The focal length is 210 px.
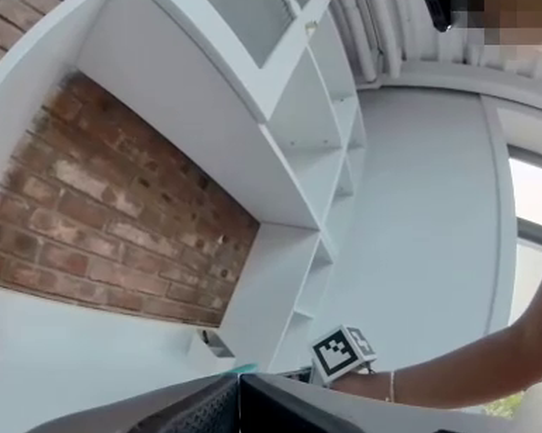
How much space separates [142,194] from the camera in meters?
0.493

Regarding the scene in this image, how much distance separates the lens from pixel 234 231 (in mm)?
807

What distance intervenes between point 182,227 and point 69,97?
0.439 m

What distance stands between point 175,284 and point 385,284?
2.741ft

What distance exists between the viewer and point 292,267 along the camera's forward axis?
0.655m

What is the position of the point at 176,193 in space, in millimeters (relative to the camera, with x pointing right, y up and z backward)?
(-265, 75, -581)

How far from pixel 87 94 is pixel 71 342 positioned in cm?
53.4

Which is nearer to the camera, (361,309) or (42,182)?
(42,182)

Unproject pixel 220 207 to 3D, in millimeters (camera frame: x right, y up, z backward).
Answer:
(-173, 35, -735)

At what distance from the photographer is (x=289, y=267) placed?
2.161ft

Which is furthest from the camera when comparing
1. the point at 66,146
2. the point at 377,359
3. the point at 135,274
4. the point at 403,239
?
the point at 403,239

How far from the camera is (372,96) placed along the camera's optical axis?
1515mm

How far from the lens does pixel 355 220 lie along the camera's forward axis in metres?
1.039

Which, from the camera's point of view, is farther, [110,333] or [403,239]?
[403,239]

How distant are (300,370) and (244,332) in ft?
1.203

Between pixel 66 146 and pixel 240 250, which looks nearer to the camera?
pixel 66 146

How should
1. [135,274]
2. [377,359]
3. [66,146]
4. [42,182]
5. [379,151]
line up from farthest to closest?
[379,151] → [377,359] → [135,274] → [66,146] → [42,182]

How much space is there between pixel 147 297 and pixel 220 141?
45.9 cm

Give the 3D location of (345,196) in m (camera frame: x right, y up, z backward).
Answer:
(0.347, 0.101, -1.016)

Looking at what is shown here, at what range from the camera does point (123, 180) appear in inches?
17.57

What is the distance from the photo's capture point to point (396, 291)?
822 millimetres

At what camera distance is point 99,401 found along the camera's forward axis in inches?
6.65

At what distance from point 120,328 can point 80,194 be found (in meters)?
0.318
